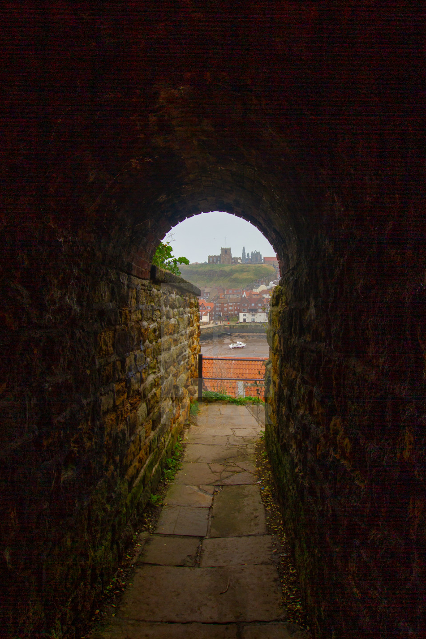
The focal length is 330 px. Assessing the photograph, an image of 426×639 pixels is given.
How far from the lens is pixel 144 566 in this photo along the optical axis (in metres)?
2.50

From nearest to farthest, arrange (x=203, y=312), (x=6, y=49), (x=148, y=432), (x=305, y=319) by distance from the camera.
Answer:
(x=6, y=49) → (x=305, y=319) → (x=148, y=432) → (x=203, y=312)

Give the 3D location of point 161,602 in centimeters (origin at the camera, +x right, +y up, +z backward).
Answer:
(-34, -189, -216)

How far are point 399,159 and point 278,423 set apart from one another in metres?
2.95

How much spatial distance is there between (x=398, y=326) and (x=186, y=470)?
3760mm

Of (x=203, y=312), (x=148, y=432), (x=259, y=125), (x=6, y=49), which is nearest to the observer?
(x=6, y=49)

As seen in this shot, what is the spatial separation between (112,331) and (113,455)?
3.10 ft

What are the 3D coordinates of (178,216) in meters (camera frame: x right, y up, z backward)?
(-0.41, 1.21, -3.99)

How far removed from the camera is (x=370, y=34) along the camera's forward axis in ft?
3.38

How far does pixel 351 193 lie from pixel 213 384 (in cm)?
716

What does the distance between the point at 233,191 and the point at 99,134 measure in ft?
6.10

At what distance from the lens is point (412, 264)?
3.29ft

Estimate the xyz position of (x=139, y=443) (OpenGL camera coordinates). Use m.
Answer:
(-0.70, -1.18, -3.15)

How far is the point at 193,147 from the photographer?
2490mm

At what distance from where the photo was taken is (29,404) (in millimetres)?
1527

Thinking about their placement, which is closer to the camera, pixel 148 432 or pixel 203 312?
pixel 148 432

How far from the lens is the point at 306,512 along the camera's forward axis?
2119 mm

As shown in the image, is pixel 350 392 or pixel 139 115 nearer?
pixel 350 392

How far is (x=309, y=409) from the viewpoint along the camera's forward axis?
224cm

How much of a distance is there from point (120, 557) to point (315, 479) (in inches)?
65.3

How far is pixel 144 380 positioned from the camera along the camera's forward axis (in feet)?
11.3

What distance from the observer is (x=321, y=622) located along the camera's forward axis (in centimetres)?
169

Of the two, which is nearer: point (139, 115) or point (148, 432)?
point (139, 115)
